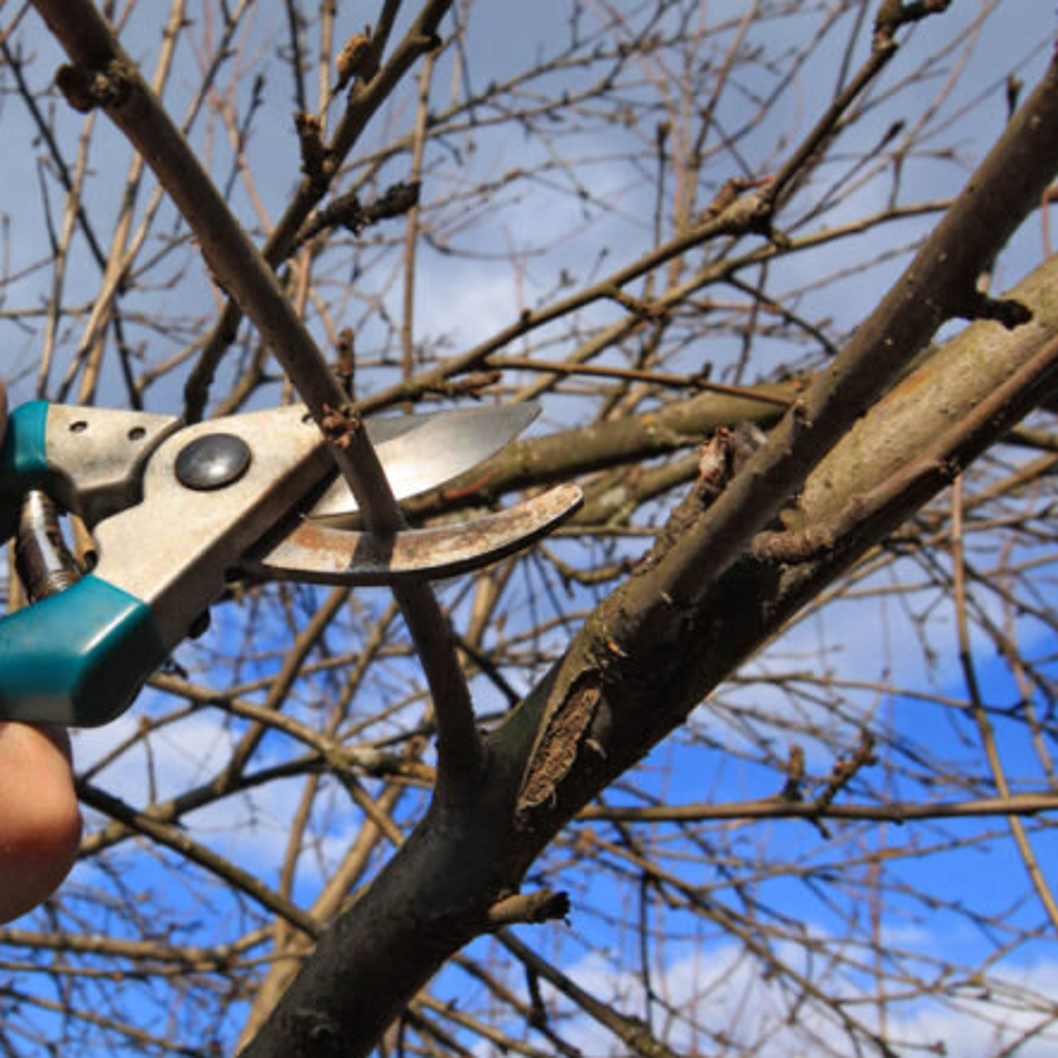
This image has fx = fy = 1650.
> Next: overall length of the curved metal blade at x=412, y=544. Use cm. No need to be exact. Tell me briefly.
Roughly 6 cm at its longest.
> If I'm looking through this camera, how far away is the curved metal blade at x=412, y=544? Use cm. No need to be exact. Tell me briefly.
Maybe 30 cm.
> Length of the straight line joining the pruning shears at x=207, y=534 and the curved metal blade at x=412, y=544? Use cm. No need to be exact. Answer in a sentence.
I'd say 4 cm.
